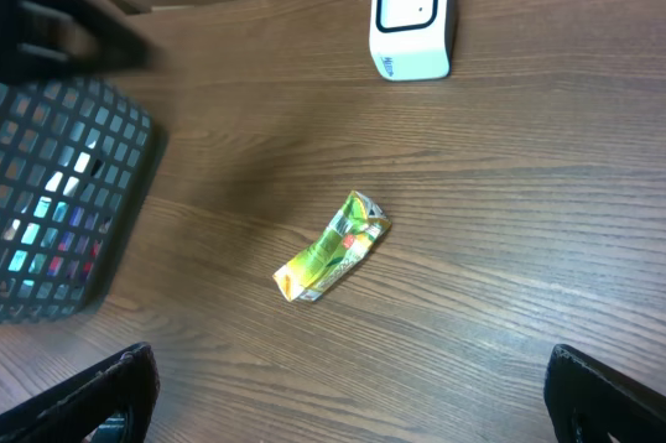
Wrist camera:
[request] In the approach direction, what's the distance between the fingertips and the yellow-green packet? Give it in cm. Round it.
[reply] Close to 29 cm.
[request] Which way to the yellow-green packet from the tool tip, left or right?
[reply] Left!
